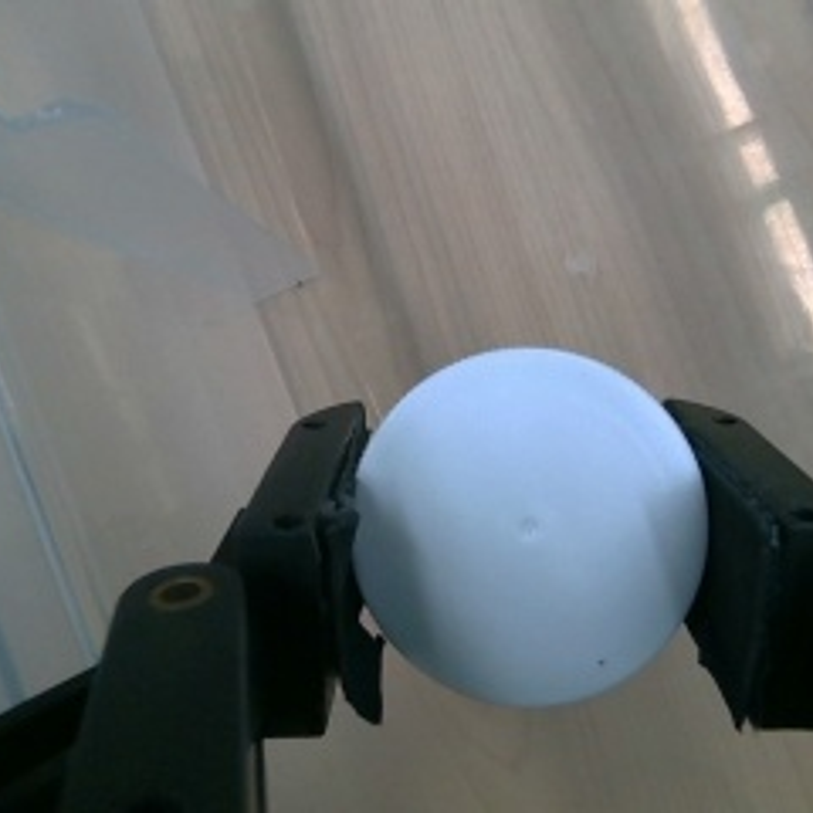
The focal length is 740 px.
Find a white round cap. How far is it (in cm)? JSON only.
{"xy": [530, 543], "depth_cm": 8.3}
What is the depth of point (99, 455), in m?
0.163
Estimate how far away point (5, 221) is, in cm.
16.4
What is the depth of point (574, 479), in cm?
8.4
